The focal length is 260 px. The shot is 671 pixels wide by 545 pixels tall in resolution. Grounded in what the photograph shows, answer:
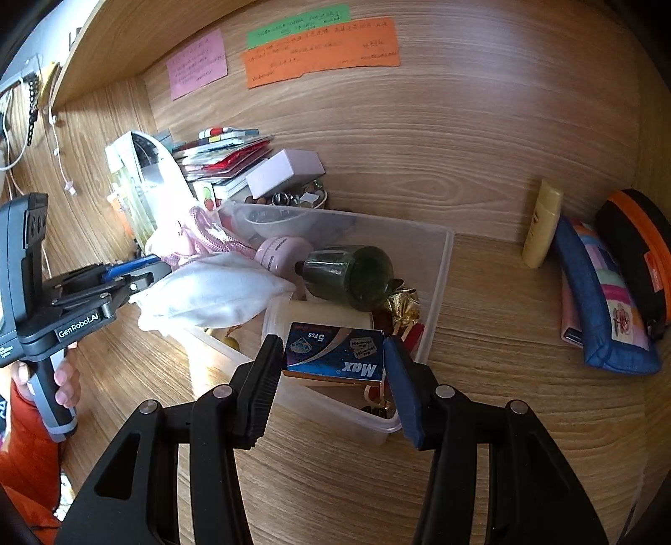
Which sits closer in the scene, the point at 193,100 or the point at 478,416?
the point at 478,416

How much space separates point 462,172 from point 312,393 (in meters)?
0.283

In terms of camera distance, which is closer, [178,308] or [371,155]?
[178,308]

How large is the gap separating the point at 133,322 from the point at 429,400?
1.163ft

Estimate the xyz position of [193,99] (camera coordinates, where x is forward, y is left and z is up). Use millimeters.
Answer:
(312, 233, 303)

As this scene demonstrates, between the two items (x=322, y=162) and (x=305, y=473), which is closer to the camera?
(x=305, y=473)

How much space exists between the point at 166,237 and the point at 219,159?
4.21 inches

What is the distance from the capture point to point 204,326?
0.155 metres

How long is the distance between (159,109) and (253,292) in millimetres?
475

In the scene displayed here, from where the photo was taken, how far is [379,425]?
0.094 metres

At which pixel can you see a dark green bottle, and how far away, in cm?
(352, 276), 15.0 cm

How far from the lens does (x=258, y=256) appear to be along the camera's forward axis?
0.713ft

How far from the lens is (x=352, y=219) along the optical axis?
23.0 centimetres

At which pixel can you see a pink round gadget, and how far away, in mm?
[278,253], 214 mm

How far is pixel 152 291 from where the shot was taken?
144 millimetres

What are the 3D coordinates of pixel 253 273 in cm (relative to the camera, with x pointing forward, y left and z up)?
(17.2, 5.4, 0.3)

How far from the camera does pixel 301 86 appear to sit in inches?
10.22

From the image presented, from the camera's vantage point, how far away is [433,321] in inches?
5.09

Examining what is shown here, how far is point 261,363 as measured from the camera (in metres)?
0.094

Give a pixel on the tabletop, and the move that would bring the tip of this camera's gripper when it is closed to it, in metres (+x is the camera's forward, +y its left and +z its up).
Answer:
(527, 374), offset (0.028, -0.159, -0.042)
